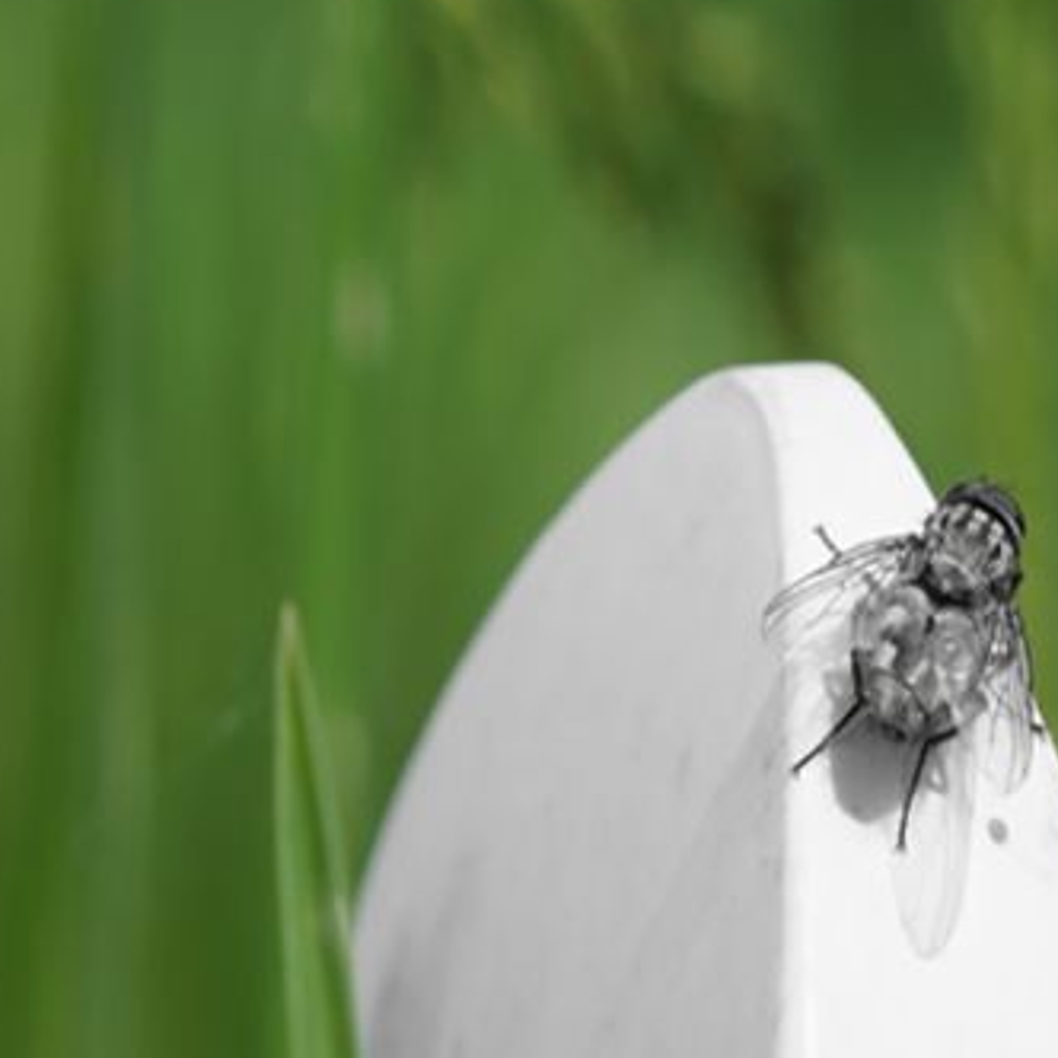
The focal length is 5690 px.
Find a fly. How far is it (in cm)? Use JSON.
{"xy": [925, 677], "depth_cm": 15.0}
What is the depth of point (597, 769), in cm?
15.4
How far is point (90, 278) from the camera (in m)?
0.197
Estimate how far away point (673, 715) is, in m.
0.151
